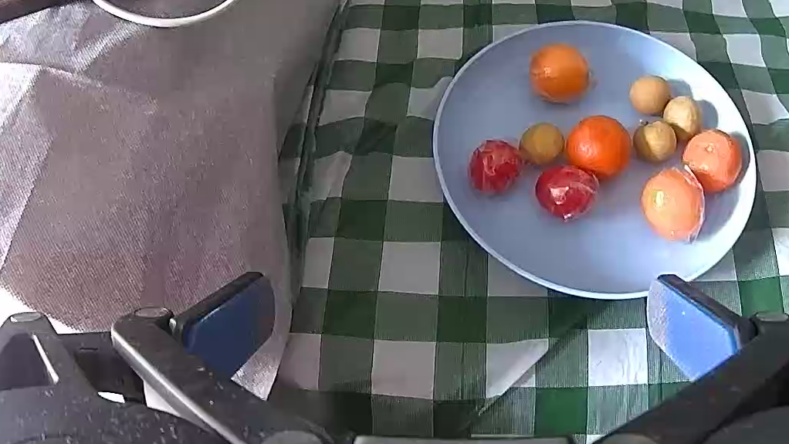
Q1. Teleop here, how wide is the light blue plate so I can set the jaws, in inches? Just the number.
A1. 7.7

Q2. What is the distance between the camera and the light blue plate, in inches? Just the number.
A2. 12.1

